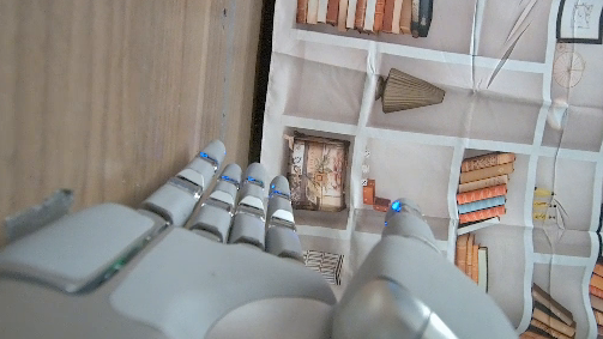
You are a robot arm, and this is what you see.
Depth difference? the spot at [544, 13] vs. the spot at [116, 95]. (Unit: cm)
Answer: 42.6cm
I'd like to know which is nearer the camera: the spot at [62, 102] or the spot at [517, 60].
Answer: The spot at [62, 102]
Depth of the spot at [475, 43] from the viewer in cm?
Answer: 52.6cm
Next, the distance between the spot at [207, 65] and the spot at [116, 95]. (Unit: cm)
Answer: 12.6cm
